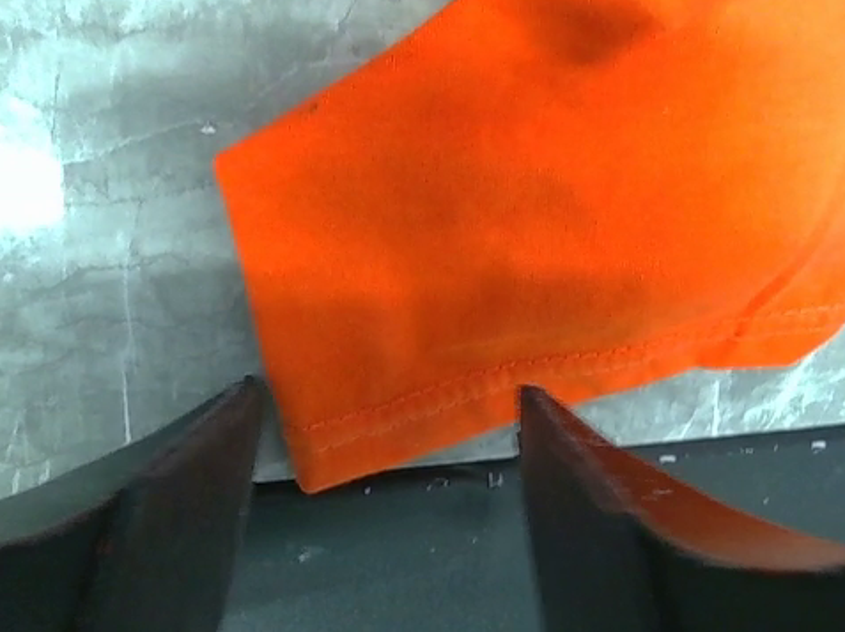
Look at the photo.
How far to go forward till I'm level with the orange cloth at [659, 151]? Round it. Estimated 3 centimeters.
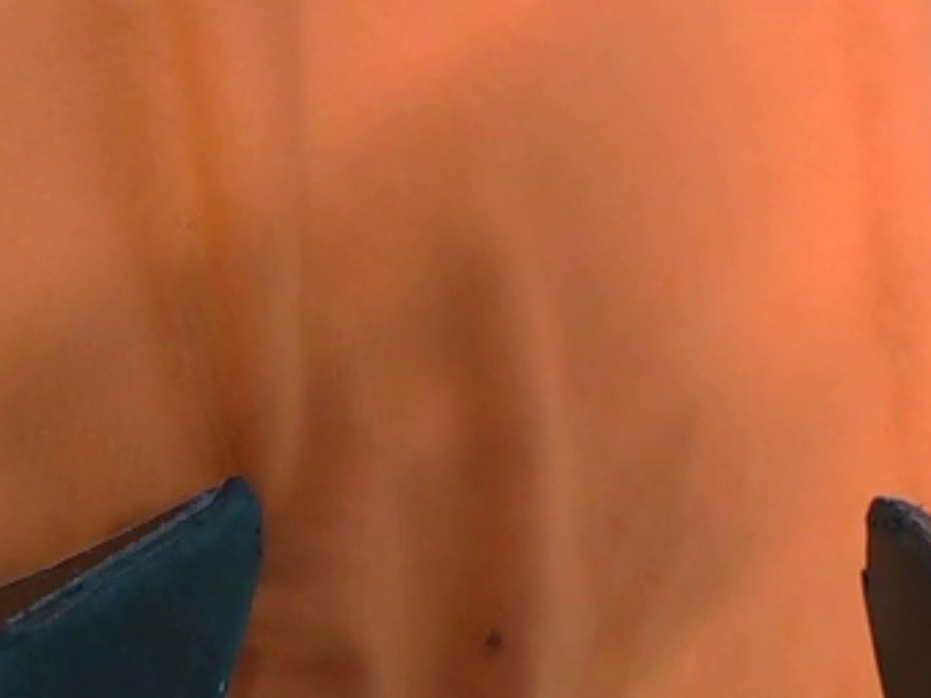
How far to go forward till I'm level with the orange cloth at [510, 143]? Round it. Estimated 6 centimeters.
